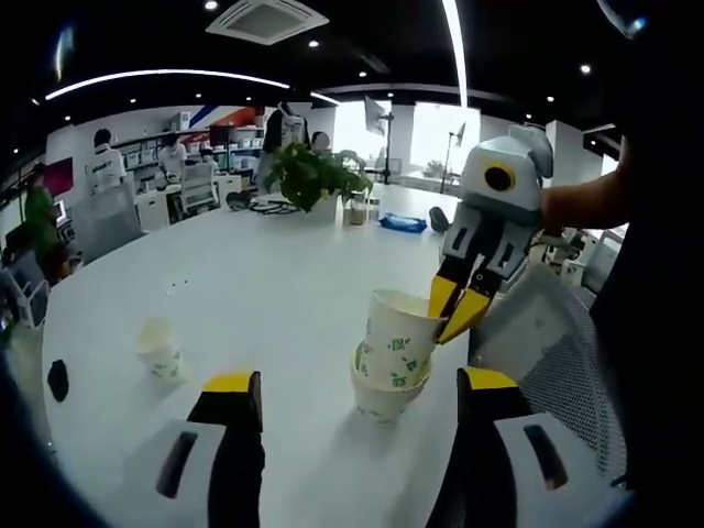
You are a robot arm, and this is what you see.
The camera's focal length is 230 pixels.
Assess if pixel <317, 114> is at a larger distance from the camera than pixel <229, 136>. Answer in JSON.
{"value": true}

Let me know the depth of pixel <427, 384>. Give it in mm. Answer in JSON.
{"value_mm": 279}

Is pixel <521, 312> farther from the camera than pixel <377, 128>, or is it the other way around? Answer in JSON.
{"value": "pixel <377, 128>"}

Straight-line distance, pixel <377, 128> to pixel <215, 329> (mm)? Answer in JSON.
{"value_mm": 2306}

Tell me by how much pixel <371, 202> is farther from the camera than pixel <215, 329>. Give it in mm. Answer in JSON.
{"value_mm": 582}

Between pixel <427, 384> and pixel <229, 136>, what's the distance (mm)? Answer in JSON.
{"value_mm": 4470}

